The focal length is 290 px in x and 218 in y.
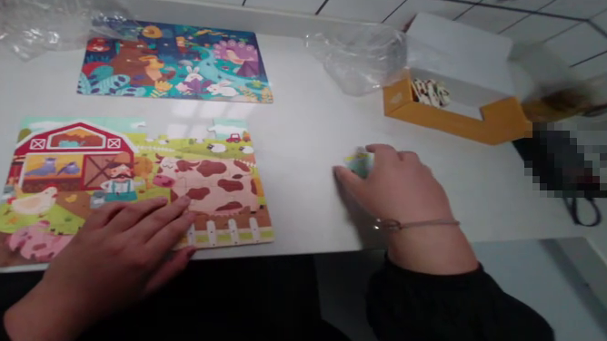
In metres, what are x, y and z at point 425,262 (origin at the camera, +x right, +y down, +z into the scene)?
(0.103, 0.111, 0.348)

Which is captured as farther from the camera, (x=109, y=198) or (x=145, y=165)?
(x=145, y=165)

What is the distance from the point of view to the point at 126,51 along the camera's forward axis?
38.2 centimetres

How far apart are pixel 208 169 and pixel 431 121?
0.41 meters

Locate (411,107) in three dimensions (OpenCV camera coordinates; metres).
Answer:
(0.171, -0.145, 0.555)

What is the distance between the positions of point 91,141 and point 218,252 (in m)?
0.24

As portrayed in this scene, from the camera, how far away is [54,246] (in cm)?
25.9

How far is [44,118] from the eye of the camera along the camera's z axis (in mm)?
284

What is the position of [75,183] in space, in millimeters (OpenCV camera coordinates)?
(-260, 27, 286)

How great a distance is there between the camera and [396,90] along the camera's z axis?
57.0 centimetres

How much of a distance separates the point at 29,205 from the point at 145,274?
0.16 meters

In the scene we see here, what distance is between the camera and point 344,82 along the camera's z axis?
57.6 cm

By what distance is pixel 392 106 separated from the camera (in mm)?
563

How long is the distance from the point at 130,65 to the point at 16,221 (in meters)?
0.33

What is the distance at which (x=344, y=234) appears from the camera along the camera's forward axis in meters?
0.44

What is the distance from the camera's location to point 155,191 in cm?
33.1

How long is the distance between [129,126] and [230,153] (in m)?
0.15

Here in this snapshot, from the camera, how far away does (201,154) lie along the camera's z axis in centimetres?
37.9

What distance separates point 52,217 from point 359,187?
1.190 feet
